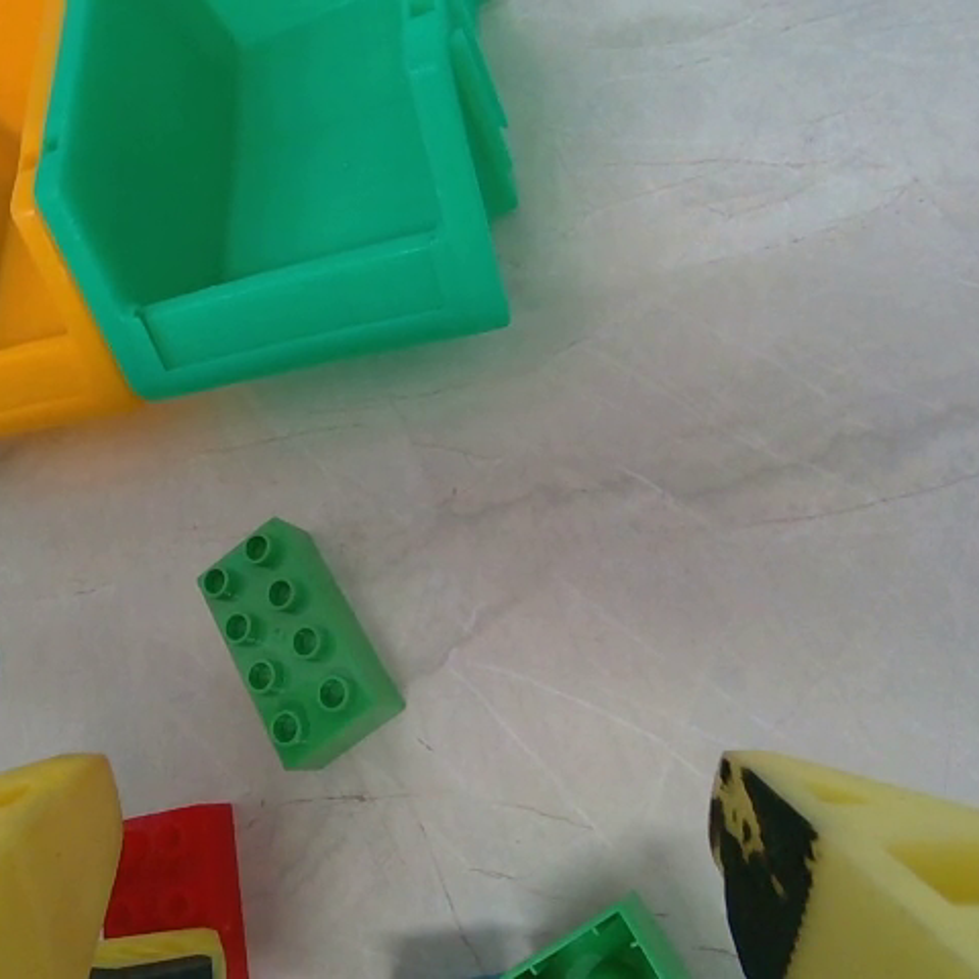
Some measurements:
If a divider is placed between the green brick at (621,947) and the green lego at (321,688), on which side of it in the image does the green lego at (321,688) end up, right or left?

left

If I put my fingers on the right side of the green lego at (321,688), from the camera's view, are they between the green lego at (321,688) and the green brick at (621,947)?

yes

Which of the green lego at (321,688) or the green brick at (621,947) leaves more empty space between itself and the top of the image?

the green brick

